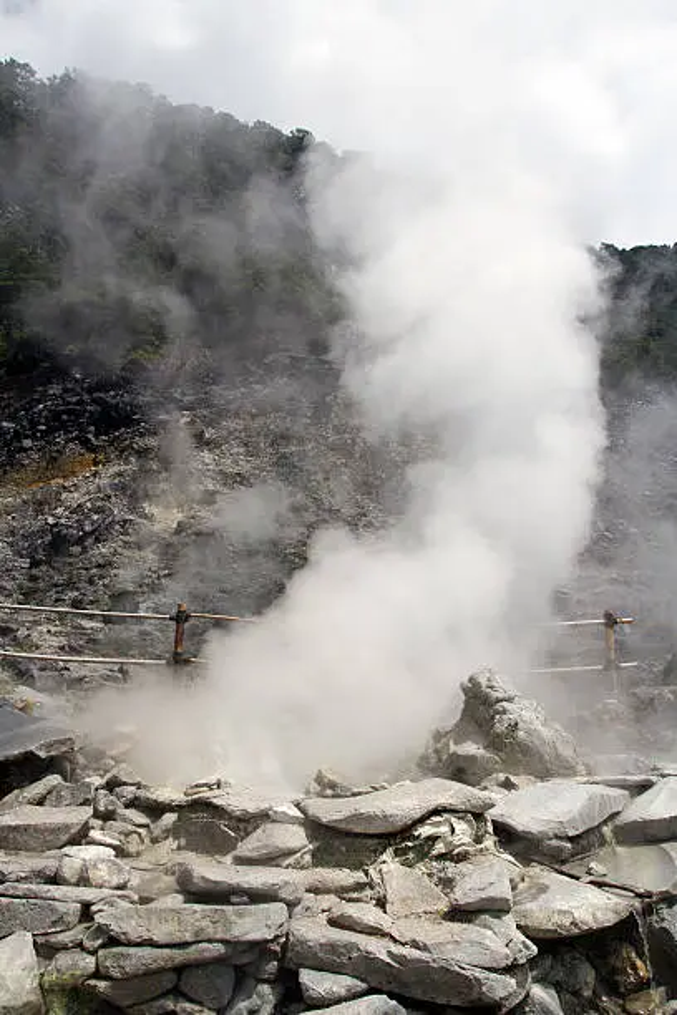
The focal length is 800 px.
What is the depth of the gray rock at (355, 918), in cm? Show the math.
Edge pixels: (328, 913), (391, 923)
Actual size ≈ 21.7 cm
Size in pixels = √((391 - 328)² + (923 - 913)²) = 64 px
Distance from the camera = focal length · actual size / size in pixels = 800 · 21.7 / 64 = 271.2 cm
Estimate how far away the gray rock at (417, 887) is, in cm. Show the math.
Edge pixels: (383, 897), (446, 897)
Actual size ≈ 22.7 cm
Size in pixels = 446 - 383 = 63 px
Distance from the camera = focal length · actual size / size in pixels = 800 · 22.7 / 63 = 288.3 cm
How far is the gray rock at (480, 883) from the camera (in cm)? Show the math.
Edge pixels: (448, 895), (512, 895)
Actual size ≈ 21.9 cm
Size in pixels = 512 - 448 = 64 px
Distance from the camera = focal length · actual size / size in pixels = 800 · 21.9 / 64 = 273.8 cm
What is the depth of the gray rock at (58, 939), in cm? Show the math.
Edge pixels: (34, 942), (89, 926)
Actual size ≈ 18.9 cm
Size in pixels = √((89 - 34)² + (942 - 926)²) = 57 px
Distance from the camera = focal length · actual size / size in pixels = 800 · 18.9 / 57 = 265.3 cm
